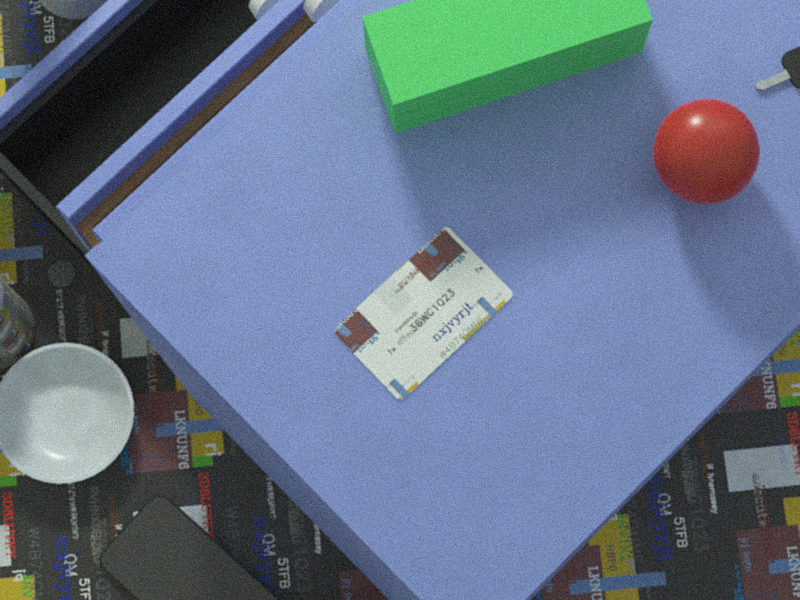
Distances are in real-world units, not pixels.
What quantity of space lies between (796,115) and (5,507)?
28.79 inches

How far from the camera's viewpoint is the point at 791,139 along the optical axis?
1043 millimetres

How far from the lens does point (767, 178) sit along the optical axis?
103.8 cm

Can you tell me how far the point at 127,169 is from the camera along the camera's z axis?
1182mm

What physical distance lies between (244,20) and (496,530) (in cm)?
67.5

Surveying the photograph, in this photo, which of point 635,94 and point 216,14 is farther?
point 216,14

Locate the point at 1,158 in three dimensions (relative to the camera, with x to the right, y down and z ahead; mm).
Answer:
(-304, -108, 1438)

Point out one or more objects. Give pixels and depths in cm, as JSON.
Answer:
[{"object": "coin", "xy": [61, 274], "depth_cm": 151.2}, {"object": "ball", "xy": [706, 151], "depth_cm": 98.4}]

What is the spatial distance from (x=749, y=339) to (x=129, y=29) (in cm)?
64.2

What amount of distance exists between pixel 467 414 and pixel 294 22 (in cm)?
33.0

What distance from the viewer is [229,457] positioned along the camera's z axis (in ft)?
4.857

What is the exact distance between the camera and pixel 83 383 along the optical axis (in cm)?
149.1

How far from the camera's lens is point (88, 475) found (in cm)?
144.8

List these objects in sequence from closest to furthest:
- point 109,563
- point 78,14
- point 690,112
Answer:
point 690,112
point 109,563
point 78,14

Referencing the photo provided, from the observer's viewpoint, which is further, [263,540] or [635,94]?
[263,540]

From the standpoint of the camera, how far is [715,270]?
1027mm

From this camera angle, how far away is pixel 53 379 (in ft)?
4.888

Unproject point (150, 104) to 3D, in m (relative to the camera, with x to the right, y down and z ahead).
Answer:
(-0.203, -0.159, 1.532)
